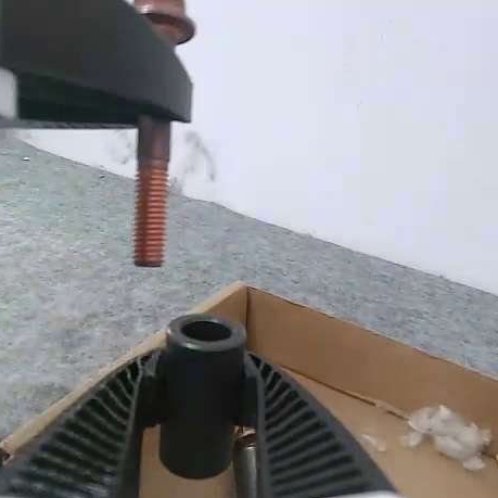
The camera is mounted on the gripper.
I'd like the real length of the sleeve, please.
Approx. 1.6 in
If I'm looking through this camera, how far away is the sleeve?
Approx. 4.4 in
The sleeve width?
Approx. 0.7 in
